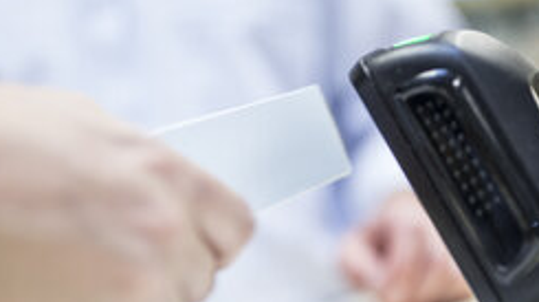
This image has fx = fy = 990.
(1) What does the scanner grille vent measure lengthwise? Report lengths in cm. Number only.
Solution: 5.7
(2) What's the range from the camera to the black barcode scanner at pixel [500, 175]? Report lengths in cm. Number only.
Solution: 29.1
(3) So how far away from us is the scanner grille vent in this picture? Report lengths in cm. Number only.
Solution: 29.6
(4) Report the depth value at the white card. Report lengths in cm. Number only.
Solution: 31.1
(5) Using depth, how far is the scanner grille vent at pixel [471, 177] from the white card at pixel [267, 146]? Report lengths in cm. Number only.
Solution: 6.4
